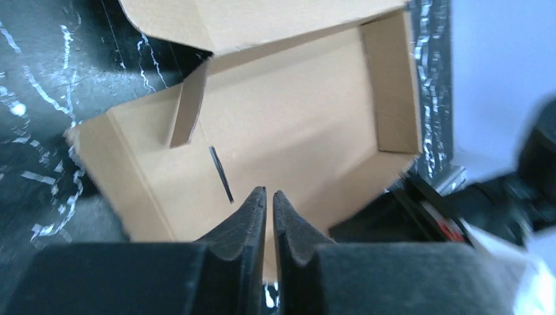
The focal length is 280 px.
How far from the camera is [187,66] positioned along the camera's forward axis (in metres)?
0.234

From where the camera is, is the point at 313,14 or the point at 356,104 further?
the point at 356,104

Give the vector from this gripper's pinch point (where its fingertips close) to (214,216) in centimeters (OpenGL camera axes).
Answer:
(-5.3, -3.6, -11.9)

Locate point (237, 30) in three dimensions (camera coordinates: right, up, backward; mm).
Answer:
(-25, 90, -195)

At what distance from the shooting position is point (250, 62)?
0.270 m

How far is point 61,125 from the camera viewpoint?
188 millimetres

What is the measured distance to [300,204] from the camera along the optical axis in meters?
0.338

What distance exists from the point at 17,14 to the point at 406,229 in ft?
1.045

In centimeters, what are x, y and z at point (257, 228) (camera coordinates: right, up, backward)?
(-0.5, -2.3, -9.7)

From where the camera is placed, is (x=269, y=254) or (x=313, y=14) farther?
(x=269, y=254)

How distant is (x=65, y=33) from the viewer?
0.183m

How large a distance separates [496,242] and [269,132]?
0.205 metres

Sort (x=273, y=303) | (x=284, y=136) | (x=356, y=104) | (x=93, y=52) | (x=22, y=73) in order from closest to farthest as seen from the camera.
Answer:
(x=22, y=73), (x=93, y=52), (x=284, y=136), (x=273, y=303), (x=356, y=104)

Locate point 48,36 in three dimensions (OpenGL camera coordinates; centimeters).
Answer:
(-14.3, 7.9, -17.8)

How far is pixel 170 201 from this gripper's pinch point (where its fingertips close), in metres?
0.125

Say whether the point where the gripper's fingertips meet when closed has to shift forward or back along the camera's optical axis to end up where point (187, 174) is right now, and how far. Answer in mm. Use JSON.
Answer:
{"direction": "forward", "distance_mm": 97}

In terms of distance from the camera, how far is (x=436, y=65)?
0.519m

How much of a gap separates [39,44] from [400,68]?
1.168 ft

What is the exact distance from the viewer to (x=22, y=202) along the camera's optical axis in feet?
0.590

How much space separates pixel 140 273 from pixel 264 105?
26.5 centimetres

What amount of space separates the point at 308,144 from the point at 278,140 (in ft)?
0.149

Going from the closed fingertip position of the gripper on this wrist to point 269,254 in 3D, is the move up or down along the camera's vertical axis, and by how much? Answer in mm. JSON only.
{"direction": "down", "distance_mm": 85}

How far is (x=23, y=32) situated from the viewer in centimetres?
17.1

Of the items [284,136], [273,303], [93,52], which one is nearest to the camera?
[93,52]

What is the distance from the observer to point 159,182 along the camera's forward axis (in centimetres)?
23.2

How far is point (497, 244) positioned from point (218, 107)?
0.759 ft
